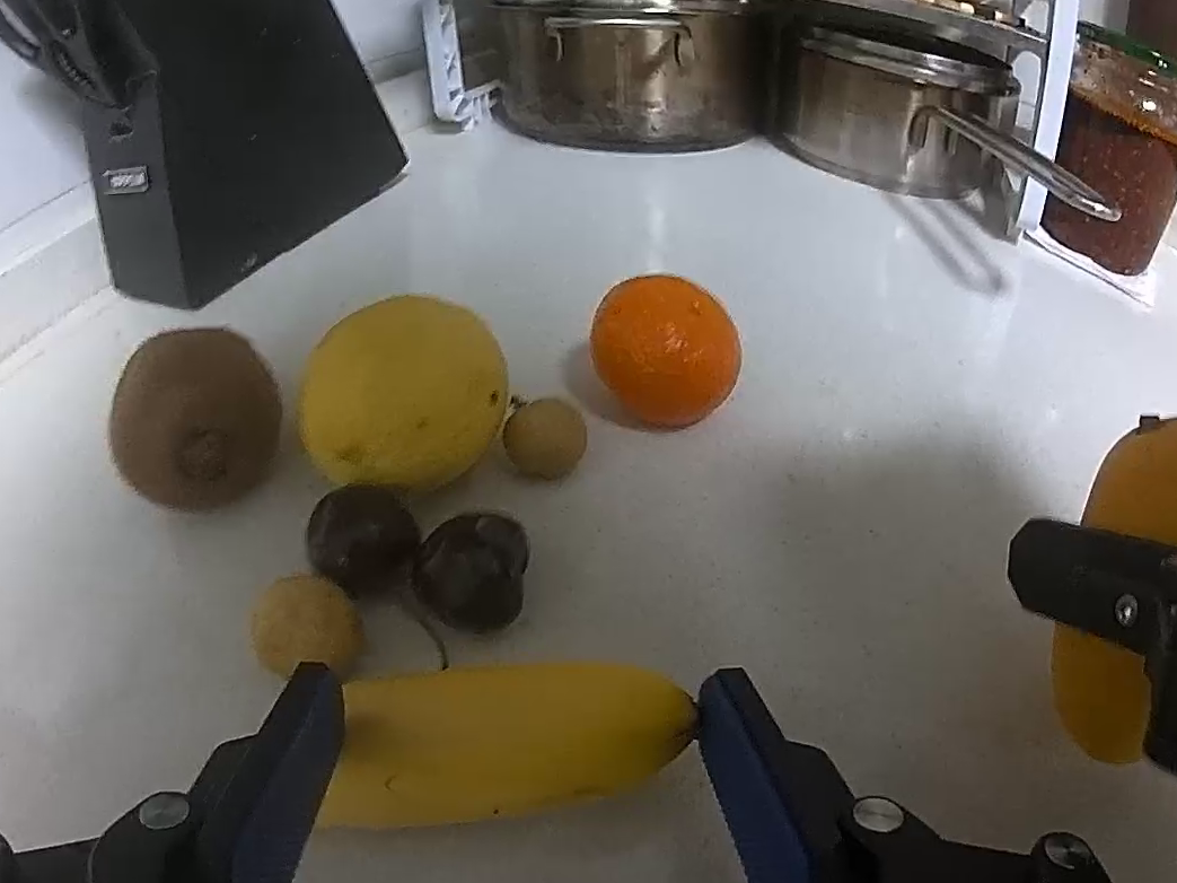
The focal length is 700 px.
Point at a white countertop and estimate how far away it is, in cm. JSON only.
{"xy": [809, 436], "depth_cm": 20.6}
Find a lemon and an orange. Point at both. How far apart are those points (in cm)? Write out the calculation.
Lemon: pixel (404, 393), depth ≈ 16.5 cm
Orange: pixel (666, 351), depth ≈ 18.9 cm
Difference in the image plane ≈ 7.1 cm
Depth difference = 18.9 − 16.5 = 2.4 cm
Distance = √(difference in the image plane² + depth difference²) = √(7.1² + 2.4²) = 7.5 cm
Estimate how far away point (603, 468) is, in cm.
20.3
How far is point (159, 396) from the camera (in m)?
0.175
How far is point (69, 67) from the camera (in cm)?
21.8
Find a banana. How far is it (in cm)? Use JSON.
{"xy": [506, 743], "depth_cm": 11.8}
